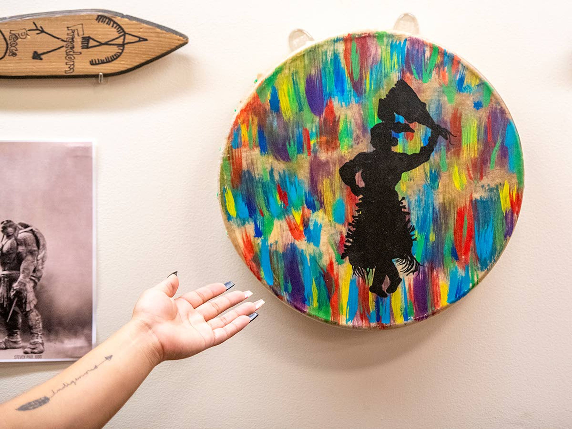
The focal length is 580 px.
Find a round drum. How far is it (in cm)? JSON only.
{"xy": [370, 179], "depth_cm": 77.0}
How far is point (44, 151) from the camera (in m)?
0.797
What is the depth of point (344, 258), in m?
0.770
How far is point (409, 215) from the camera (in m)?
0.774
